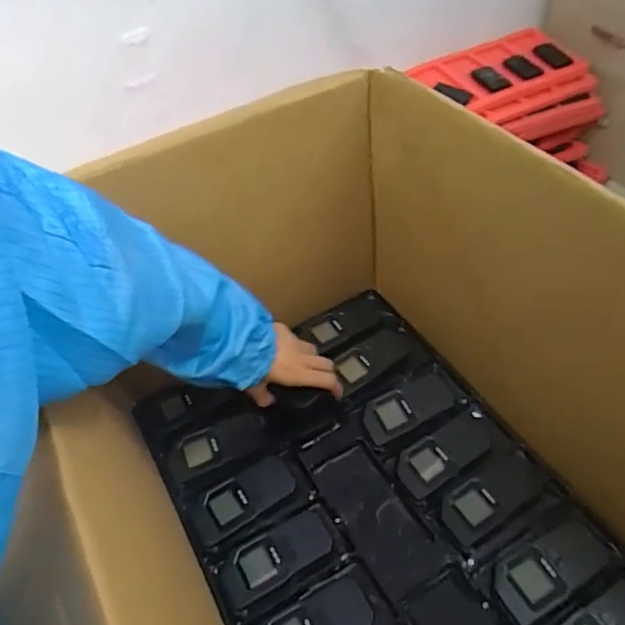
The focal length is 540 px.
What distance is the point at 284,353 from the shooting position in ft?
1.926

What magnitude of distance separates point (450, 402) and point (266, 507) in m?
0.245

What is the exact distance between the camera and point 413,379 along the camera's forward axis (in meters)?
0.668

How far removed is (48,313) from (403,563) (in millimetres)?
454

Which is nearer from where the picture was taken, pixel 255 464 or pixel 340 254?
pixel 255 464

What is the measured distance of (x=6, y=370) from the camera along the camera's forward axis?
0.651 feet

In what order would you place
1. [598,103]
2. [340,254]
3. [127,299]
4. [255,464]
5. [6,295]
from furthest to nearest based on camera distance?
[598,103] → [340,254] → [255,464] → [127,299] → [6,295]

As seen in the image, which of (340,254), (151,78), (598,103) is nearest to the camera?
(340,254)

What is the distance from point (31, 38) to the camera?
938 millimetres

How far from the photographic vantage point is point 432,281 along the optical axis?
0.713 m

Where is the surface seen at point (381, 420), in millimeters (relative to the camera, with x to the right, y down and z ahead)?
(81, 126, 636)

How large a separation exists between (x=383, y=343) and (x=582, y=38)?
1041mm

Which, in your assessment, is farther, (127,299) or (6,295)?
(127,299)

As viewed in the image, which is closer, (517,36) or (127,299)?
(127,299)

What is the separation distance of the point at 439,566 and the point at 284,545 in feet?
0.516

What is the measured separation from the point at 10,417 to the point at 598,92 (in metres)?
1.381

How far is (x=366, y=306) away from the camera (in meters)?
0.758

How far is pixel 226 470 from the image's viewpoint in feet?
1.993

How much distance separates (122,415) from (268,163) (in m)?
0.342

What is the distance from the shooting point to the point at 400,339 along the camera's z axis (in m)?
0.710

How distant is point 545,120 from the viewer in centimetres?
124.6

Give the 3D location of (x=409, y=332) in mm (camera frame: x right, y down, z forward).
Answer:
(129, 27, 724)

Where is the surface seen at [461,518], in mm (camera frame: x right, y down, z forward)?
(154, 212, 561)
